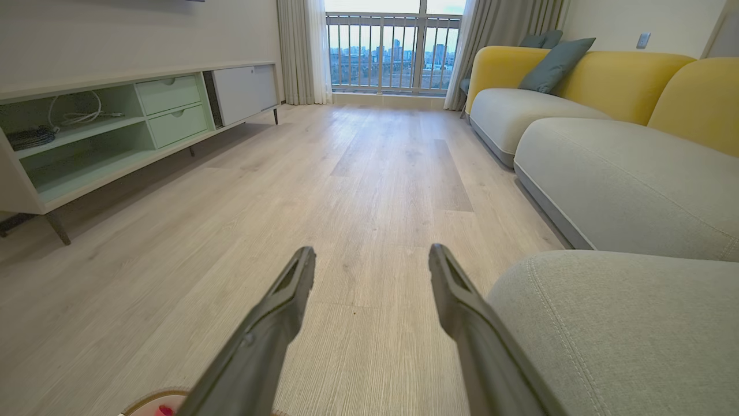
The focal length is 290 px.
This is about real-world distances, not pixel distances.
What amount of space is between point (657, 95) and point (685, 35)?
1.961ft

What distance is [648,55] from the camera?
1.51 m

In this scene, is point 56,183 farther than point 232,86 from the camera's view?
No

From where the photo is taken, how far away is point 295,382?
62.4cm

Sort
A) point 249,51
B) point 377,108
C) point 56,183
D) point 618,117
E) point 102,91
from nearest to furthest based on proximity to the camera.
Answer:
1. point 56,183
2. point 102,91
3. point 618,117
4. point 249,51
5. point 377,108

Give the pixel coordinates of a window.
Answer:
(393,51)

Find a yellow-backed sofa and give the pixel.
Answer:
(607,75)

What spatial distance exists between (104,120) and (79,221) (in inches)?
17.39

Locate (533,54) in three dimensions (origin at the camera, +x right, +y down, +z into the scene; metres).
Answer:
(1.430, -1.347, 2.467)

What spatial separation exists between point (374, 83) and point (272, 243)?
11.163ft

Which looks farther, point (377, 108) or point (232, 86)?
point (377, 108)

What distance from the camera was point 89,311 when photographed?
777 mm

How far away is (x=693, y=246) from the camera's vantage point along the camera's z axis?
1.890ft

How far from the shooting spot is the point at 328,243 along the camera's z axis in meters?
1.07

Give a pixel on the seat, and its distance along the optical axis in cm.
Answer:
(623, 323), 31.5 cm

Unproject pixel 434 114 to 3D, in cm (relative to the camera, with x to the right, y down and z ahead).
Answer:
(77.4, -111.1, 337.2)

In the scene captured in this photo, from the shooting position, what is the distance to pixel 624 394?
0.26 meters

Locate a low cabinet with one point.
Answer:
(115, 133)

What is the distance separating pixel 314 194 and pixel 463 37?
3.06 metres

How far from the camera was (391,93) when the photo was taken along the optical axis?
389.6cm

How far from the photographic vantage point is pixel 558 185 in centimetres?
112.9
